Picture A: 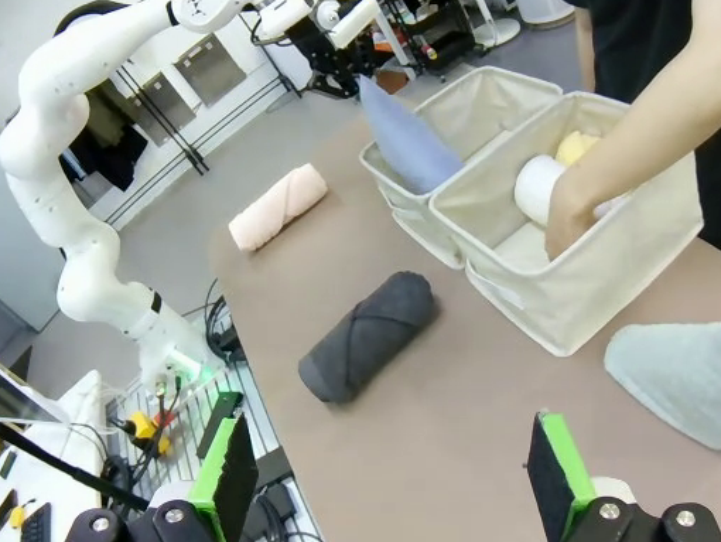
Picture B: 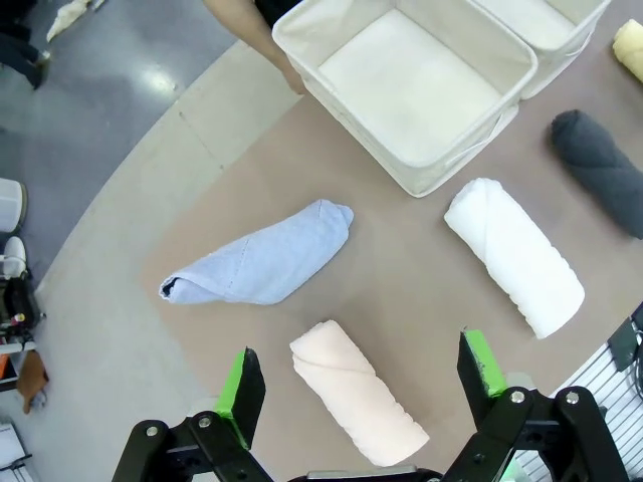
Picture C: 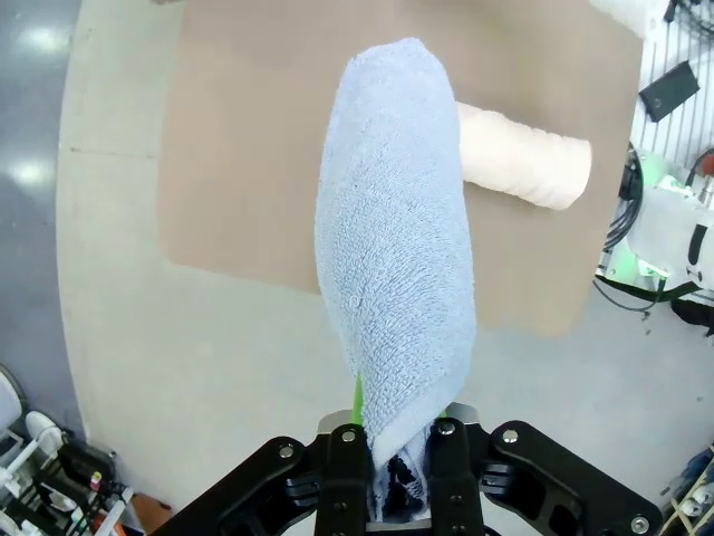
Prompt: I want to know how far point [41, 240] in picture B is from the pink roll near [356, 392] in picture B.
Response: ~250.4 centimetres

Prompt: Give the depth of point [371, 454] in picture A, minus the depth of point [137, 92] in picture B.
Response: -118.6 centimetres

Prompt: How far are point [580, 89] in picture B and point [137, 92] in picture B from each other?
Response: ~209.9 centimetres

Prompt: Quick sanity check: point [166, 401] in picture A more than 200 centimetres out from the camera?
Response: no

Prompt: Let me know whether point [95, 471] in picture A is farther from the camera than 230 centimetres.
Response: no

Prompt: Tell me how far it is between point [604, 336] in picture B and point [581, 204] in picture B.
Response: ~20.0 centimetres

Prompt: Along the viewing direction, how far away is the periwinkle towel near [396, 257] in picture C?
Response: ~12.6 centimetres

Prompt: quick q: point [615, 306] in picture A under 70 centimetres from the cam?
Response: yes

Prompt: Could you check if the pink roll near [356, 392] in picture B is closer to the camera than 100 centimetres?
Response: yes

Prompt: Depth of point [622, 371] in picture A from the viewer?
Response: ~48.4 centimetres

